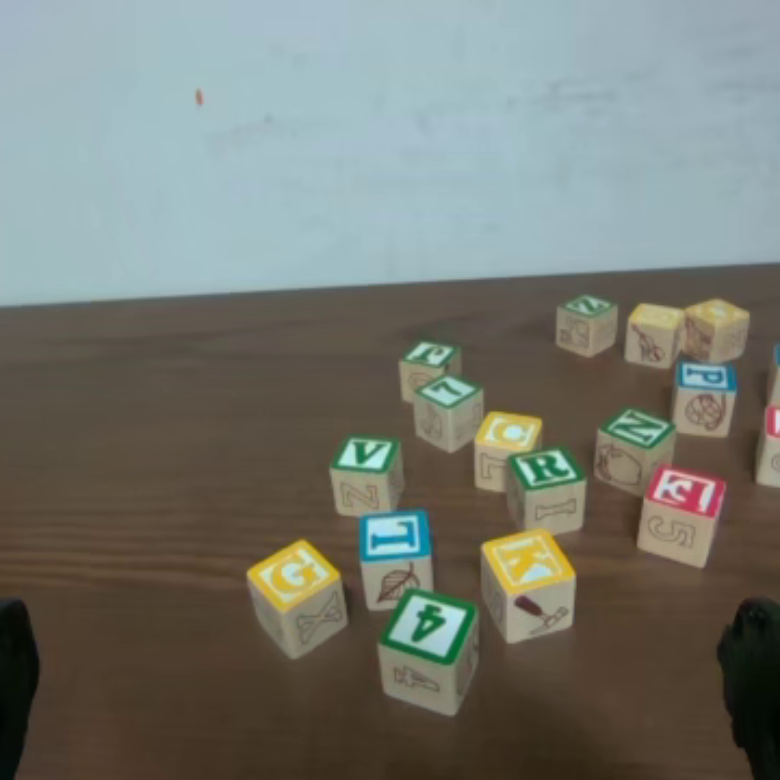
The width of the block at (293, 581) is 4.0 centimetres.
Along the camera's viewing axis, the block at (293, 581) is 28.8 centimetres out.
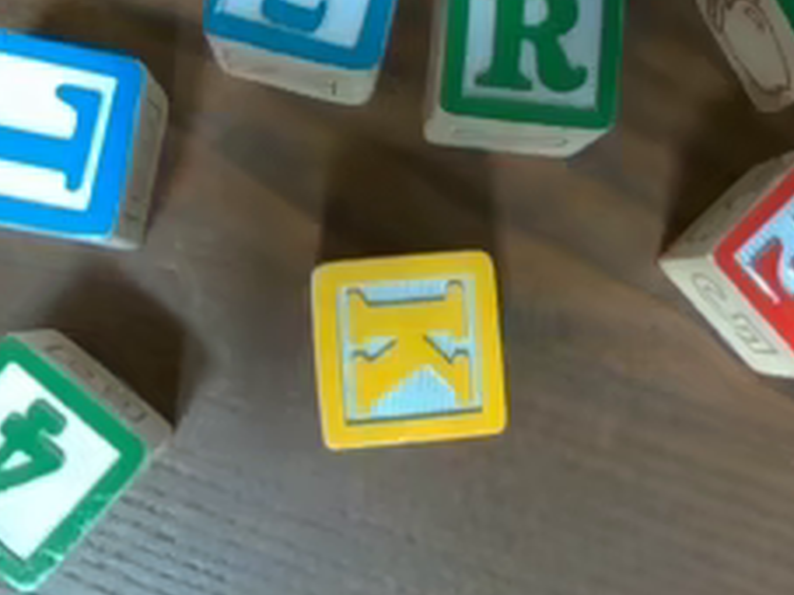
The width of the yellow block at (410, 390) is 2.9 centimetres.
Along the camera's viewing axis, the yellow block at (410, 390) is 18.4 centimetres out.
